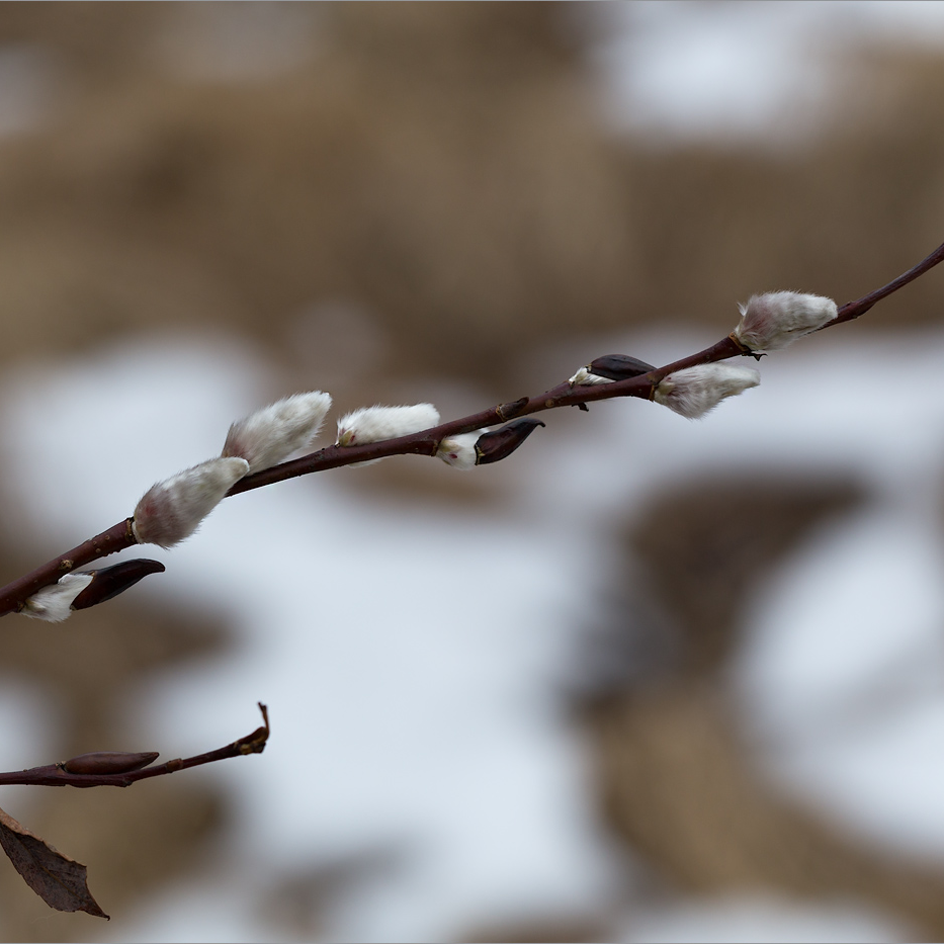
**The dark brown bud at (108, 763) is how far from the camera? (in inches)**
Approx. 7.0 in

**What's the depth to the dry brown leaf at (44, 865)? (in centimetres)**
Approx. 17.7 cm

